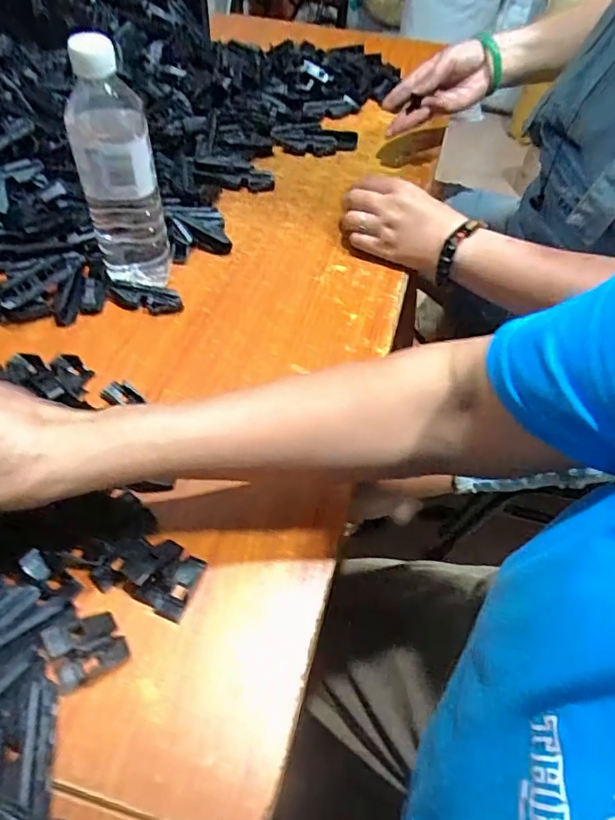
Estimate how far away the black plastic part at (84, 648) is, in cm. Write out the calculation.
Opposite edges: (50, 673), (123, 635)
Actual size ≈ 5.0 cm
Size in pixels = √((123 − 50)² + (673 − 635)²) = 82 px
Focal length ≈ 550 px
Distance = focal length × actual size ÷ size in pixels = 550 × 5.0 ÷ 82 = 33.5 cm
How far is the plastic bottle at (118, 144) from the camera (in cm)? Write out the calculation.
Opposite edges: (84, 32), (149, 287)
Actual size ≈ 23.6 cm
Size in pixels = √((149 − 84)² + (287 − 32)²) = 263 px
Distance = focal length × actual size ÷ size in pixels = 550 × 23.6 ÷ 263 = 49.4 cm
